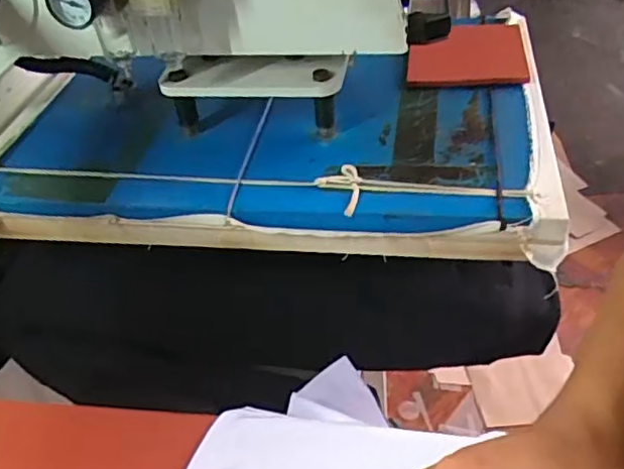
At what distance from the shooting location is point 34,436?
21.24 inches

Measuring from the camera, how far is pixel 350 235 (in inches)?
21.89

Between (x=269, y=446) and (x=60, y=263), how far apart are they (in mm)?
306

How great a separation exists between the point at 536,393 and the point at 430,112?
93.3 centimetres

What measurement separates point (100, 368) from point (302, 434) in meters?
0.258

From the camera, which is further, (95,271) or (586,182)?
(586,182)

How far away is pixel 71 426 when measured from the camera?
0.541 m

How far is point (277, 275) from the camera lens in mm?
617

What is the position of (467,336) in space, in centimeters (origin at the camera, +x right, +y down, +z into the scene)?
(16.3, 10.6, 63.6)

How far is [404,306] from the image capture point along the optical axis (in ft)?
2.055

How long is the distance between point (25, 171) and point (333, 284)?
1.110ft

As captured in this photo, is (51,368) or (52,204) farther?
(51,368)

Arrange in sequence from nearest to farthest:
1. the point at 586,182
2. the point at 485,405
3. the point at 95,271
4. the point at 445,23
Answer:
the point at 445,23, the point at 95,271, the point at 485,405, the point at 586,182

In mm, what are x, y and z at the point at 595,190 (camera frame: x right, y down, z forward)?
(968, -152, 2041)

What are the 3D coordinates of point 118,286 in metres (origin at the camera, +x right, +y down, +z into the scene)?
(-0.200, 0.054, 0.642)

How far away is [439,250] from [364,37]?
20.6 cm

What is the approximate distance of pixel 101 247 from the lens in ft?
2.074

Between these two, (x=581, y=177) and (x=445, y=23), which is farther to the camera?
(x=581, y=177)

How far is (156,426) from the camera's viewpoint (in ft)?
1.781

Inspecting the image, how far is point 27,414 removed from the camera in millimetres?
558

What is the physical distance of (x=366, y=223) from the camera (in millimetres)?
545

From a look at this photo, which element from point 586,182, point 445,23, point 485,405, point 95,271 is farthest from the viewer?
point 586,182

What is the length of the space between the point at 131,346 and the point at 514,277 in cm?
40.1
